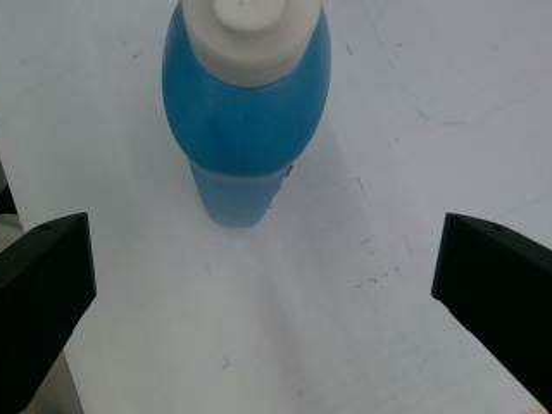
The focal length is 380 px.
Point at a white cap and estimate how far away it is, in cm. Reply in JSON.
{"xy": [250, 35], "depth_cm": 7.7}
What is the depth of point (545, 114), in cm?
27.9
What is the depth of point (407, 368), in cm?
25.4
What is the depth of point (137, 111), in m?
0.282
